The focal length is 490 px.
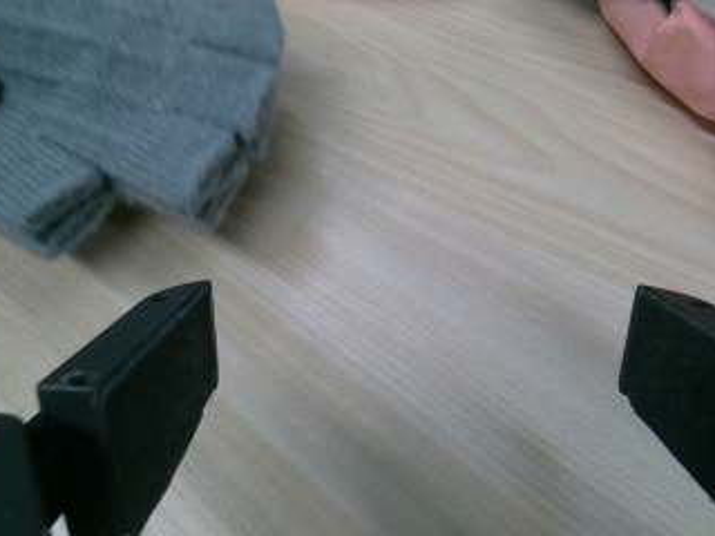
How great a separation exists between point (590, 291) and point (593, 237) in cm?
2.1

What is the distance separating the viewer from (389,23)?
0.750 feet

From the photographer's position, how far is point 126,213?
179mm

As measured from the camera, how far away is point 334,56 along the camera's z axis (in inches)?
8.59

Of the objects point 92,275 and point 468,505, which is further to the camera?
point 92,275

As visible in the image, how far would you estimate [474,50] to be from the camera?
212 millimetres

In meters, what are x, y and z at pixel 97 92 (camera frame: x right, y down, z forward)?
(-0.079, -0.053, 0.148)

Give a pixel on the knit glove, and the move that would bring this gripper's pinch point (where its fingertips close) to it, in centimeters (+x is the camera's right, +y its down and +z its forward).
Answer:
(121, 101), offset (-8.3, -5.7, 3.5)

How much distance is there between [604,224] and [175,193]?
0.133 m

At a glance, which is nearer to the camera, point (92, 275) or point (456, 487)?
point (456, 487)

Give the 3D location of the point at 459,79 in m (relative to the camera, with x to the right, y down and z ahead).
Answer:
(0.043, -0.079, 0.203)

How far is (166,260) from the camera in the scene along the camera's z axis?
0.166 metres

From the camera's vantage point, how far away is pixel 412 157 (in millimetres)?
181

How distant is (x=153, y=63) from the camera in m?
0.150

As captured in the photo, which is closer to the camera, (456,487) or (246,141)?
(456,487)

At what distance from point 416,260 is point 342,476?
69mm

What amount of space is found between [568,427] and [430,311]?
4.9 cm

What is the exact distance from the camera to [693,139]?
6.81 inches
